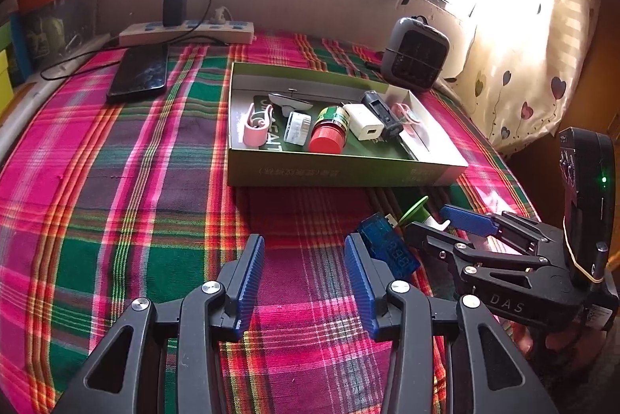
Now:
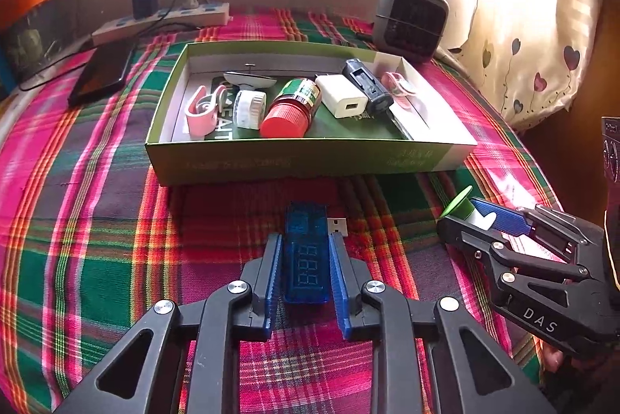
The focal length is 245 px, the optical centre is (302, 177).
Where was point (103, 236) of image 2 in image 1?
[170, 226]
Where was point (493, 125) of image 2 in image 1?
[481, 150]
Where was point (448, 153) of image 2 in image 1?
[445, 172]
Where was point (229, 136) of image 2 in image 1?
[280, 149]
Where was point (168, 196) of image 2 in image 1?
[233, 194]
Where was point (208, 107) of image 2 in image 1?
[264, 123]
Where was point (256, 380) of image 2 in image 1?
[318, 340]
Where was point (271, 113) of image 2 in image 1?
[317, 133]
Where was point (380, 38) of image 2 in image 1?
[387, 70]
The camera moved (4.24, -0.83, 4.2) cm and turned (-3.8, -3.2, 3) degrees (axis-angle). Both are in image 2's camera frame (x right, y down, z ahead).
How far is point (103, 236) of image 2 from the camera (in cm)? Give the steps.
In image 1: (170, 226)
Lens distortion: too large to triangulate
Estimated depth ~ 10.8 cm
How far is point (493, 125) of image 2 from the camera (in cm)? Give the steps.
In image 1: (481, 150)
Lens distortion: too large to triangulate
Estimated depth ~ 28.7 cm
